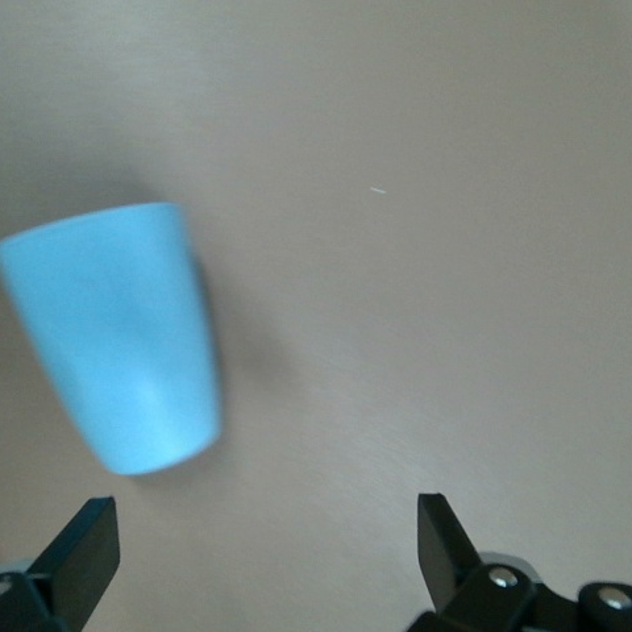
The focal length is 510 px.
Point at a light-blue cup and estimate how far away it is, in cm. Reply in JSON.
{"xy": [102, 283], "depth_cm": 19.3}
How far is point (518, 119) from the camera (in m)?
0.278
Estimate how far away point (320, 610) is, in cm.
27.3
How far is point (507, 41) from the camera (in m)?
0.276
